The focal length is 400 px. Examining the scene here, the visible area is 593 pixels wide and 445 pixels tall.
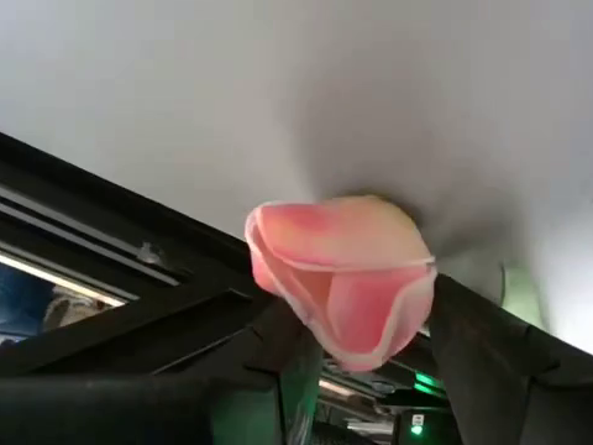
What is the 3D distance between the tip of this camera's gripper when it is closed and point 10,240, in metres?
0.12

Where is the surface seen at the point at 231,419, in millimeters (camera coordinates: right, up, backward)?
(-7, -20, -41)

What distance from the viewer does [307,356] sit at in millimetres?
77

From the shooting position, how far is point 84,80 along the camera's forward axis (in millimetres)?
84

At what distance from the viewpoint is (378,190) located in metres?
0.09

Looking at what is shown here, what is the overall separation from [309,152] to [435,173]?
26 millimetres

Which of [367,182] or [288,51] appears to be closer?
[288,51]

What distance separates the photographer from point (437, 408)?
0.17m

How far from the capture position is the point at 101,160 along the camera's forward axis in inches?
4.19

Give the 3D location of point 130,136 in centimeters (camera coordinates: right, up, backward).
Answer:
(-3.8, 2.0, -9.5)

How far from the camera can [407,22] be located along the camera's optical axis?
55 millimetres

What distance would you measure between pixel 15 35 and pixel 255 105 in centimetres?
4.6

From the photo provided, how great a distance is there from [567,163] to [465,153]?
0.02 m

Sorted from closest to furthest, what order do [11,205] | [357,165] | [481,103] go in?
[481,103] < [357,165] < [11,205]

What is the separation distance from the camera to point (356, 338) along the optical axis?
0.08 m

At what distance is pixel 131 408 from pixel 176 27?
0.06m

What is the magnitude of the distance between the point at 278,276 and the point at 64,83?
2.34 inches

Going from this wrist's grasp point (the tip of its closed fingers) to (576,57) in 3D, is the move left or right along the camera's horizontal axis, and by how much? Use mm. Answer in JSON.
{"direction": "right", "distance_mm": 18}

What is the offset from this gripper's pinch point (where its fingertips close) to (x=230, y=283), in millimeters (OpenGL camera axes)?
(-44, -3, -37)

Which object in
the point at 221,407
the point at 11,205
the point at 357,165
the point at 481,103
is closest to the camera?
the point at 221,407

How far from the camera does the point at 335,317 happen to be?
0.262 ft

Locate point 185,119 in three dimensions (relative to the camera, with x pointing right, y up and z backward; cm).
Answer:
(-2.3, 2.1, -8.5)

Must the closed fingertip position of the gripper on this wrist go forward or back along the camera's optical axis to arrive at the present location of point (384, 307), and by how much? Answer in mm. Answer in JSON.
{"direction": "back", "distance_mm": 26}

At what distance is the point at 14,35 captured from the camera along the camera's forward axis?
0.258 feet

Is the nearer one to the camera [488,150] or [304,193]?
[488,150]

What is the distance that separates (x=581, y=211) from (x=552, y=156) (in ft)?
0.06

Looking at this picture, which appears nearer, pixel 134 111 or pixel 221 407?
pixel 221 407
